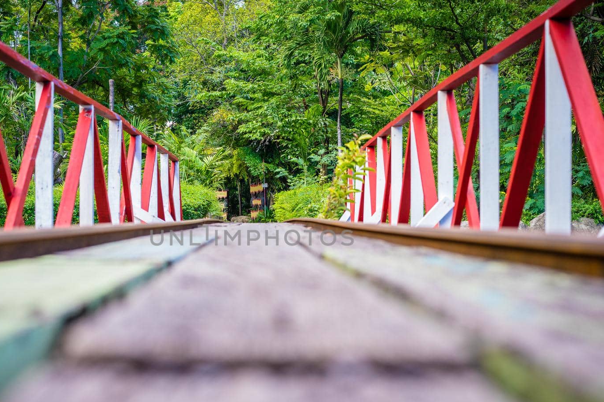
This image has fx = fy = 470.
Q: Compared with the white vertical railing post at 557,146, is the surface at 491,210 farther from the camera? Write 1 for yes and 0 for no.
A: 1
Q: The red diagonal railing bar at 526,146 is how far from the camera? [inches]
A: 94.8 in.
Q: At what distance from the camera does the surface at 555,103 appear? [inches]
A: 85.8 in.
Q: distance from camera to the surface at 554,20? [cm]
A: 221.0 cm.
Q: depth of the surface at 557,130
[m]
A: 2.163 m.
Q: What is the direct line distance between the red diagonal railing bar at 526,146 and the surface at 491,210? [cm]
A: 40.9 cm.
